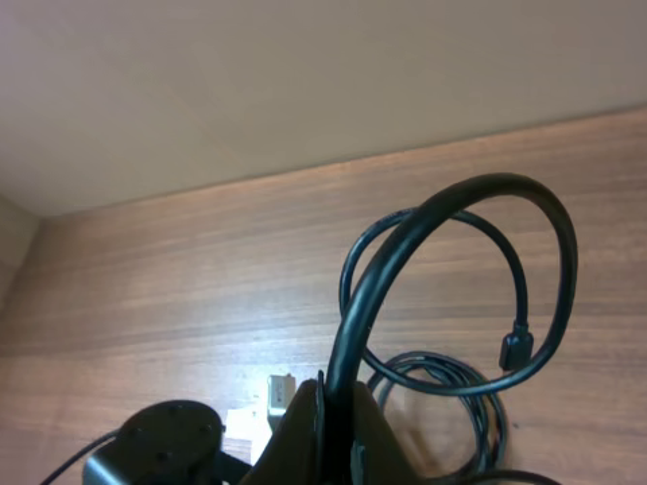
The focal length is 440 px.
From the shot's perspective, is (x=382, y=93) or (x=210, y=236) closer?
(x=382, y=93)

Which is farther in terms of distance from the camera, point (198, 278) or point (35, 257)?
point (35, 257)

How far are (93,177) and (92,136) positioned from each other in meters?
0.118

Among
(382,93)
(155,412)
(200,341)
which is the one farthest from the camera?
(200,341)

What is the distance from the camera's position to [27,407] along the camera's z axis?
2.161ft

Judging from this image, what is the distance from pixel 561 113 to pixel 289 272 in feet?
1.230

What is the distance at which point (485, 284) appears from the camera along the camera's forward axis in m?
0.450

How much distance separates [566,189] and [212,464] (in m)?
0.427

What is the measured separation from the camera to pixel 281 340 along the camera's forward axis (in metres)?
0.526

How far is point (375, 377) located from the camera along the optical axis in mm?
445

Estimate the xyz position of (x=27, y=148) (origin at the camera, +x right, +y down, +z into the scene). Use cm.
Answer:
(-45.4, -14.4, 67.7)

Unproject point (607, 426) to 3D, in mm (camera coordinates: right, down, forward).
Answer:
(236, 153, 354)

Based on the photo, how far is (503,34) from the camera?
1.348ft

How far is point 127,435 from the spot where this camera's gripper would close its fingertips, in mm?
195

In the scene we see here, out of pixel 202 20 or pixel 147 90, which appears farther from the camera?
pixel 147 90

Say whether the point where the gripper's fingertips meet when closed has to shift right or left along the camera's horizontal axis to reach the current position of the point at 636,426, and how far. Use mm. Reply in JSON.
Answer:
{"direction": "right", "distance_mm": 252}

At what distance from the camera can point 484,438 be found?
38.1cm

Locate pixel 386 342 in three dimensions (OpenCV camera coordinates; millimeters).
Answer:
(68, 108, 468)

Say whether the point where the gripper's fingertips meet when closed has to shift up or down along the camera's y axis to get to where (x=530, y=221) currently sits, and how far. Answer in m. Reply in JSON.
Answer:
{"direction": "up", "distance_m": 0.057}

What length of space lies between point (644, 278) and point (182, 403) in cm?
40.5

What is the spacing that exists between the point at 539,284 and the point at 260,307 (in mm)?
325

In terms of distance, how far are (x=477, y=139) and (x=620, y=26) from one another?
181 mm

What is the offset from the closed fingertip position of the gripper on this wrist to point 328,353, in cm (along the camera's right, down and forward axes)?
(0.3, 9.0, 39.6)

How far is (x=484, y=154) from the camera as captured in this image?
0.522m

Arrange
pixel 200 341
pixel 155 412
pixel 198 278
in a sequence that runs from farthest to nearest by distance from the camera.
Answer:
1. pixel 198 278
2. pixel 200 341
3. pixel 155 412

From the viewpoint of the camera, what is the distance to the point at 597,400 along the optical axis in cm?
36.4

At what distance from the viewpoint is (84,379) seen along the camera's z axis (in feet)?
2.086
